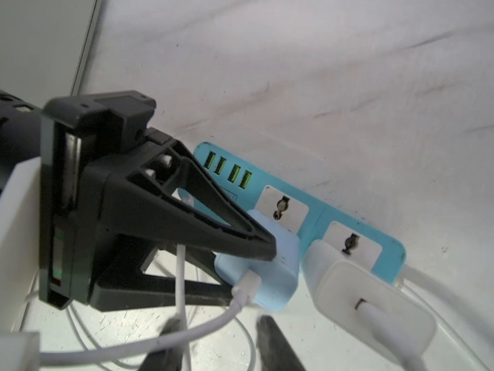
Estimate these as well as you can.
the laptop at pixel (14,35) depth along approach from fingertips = 25.6 cm
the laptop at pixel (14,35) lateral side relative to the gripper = Left
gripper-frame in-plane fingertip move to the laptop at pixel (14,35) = 23.5 cm left / 11.8 cm up
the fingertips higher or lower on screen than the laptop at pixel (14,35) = Lower
